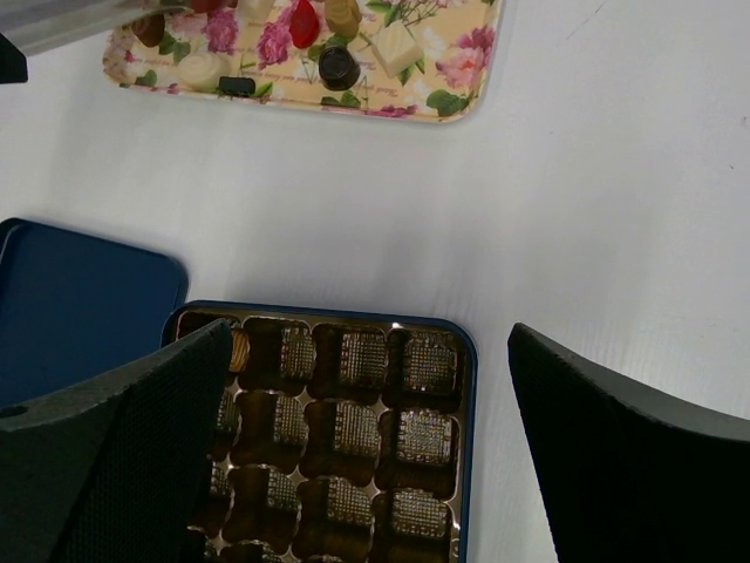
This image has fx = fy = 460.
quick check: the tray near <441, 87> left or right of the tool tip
right
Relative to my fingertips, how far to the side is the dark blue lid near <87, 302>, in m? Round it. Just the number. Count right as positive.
-0.22
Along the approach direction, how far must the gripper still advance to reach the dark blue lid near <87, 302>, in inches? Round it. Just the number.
5
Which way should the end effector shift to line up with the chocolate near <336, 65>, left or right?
left
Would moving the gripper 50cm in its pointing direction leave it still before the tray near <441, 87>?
Nope
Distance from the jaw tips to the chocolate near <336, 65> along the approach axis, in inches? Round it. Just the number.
9
